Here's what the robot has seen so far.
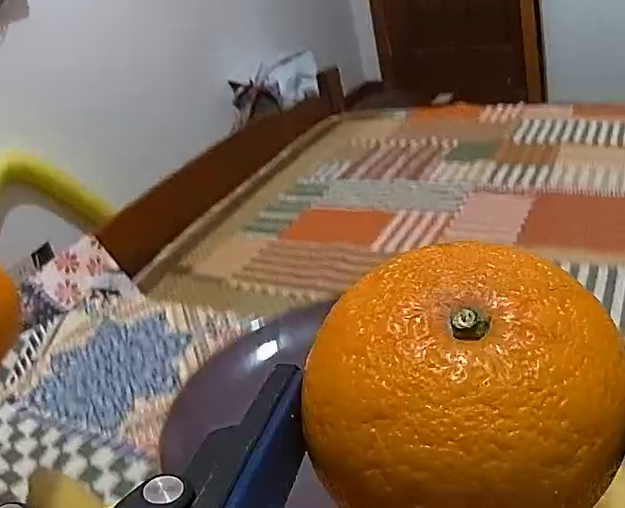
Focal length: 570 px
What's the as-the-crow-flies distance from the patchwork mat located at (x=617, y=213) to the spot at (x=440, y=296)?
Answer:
In the real scene, the patchwork mat located at (x=617, y=213) and the spot at (x=440, y=296) are separated by 77.4 centimeters, point to point.
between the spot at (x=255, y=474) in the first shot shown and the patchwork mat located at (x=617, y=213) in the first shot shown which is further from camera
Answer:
Between the spot at (x=255, y=474) in the first shot shown and the patchwork mat located at (x=617, y=213) in the first shot shown, the object deeper in the scene is the patchwork mat located at (x=617, y=213) in the first shot shown.
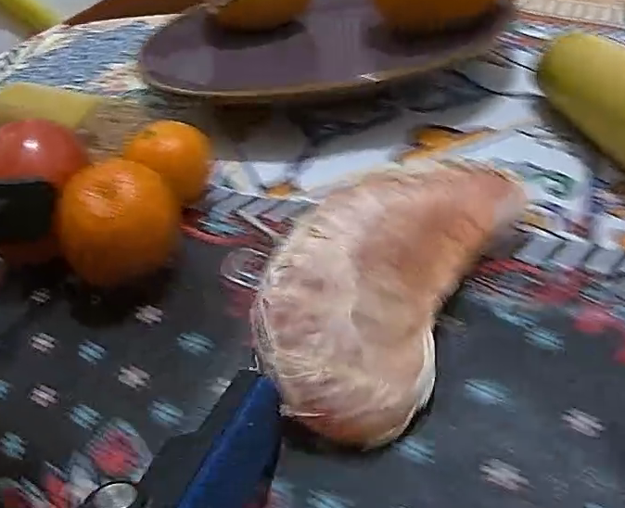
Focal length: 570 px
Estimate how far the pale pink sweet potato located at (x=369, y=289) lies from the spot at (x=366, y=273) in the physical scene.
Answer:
The estimated distance from the pale pink sweet potato located at (x=369, y=289) to the spot at (x=366, y=273) is 0.4 centimeters.
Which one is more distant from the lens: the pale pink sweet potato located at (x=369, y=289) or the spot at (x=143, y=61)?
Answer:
Comparing how far the pale pink sweet potato located at (x=369, y=289) and the spot at (x=143, y=61) are from the camera, the farther is the spot at (x=143, y=61).
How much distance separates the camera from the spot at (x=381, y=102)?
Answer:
Seen from the camera, the spot at (x=381, y=102) lies at a depth of 24.1 centimeters.
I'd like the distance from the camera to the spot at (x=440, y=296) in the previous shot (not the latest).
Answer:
The range from the camera to the spot at (x=440, y=296) in the previous shot (not the latest) is 9.9 centimeters.
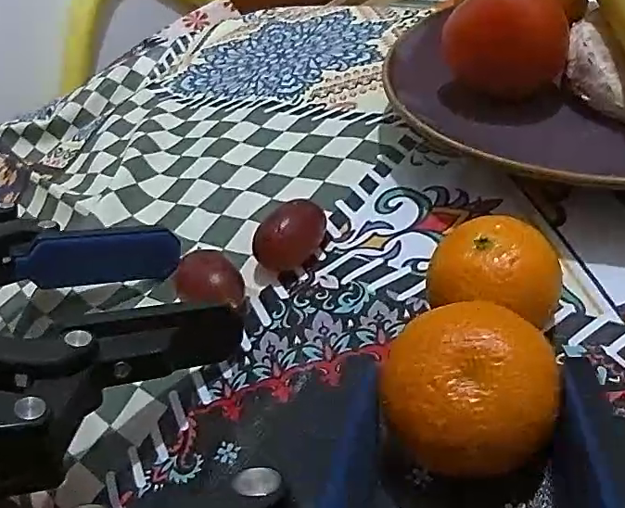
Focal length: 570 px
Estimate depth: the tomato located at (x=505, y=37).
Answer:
Measured from the camera, the tomato located at (x=505, y=37) is 18.4 centimeters away.
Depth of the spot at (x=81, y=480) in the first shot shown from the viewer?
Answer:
In camera coordinates, the spot at (x=81, y=480) in the first shot shown has a depth of 30.4 centimeters.
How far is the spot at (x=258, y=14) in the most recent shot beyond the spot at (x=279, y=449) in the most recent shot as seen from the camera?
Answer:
Relative to the camera, the spot at (x=258, y=14) in the most recent shot is deeper than the spot at (x=279, y=449) in the most recent shot by 33.5 centimeters.
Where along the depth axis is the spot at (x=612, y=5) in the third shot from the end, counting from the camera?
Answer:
The camera is separated from the spot at (x=612, y=5) in the third shot from the end by 167.6 centimeters.
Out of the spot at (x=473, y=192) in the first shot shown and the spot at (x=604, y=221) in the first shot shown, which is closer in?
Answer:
Looking at the spot at (x=473, y=192) in the first shot shown and the spot at (x=604, y=221) in the first shot shown, the camera sits closer to the spot at (x=604, y=221) in the first shot shown.
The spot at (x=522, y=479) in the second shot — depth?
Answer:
Measured from the camera, the spot at (x=522, y=479) in the second shot is 10.7 centimeters away.
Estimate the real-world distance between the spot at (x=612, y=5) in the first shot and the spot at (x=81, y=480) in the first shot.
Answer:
Measured point to point, the spot at (x=612, y=5) in the first shot and the spot at (x=81, y=480) in the first shot are 206.2 centimeters apart.
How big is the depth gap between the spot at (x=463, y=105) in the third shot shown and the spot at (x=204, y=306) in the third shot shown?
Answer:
From the camera, the spot at (x=463, y=105) in the third shot shown is more distant than the spot at (x=204, y=306) in the third shot shown by 5.9 centimeters.
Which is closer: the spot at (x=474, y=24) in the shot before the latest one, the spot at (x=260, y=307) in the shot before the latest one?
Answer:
Of the spot at (x=260, y=307) in the shot before the latest one and the spot at (x=474, y=24) in the shot before the latest one, the one nearer the lens is the spot at (x=260, y=307) in the shot before the latest one.
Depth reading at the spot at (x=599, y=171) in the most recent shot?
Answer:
The spot at (x=599, y=171) in the most recent shot appears at a camera distance of 15.8 centimeters.
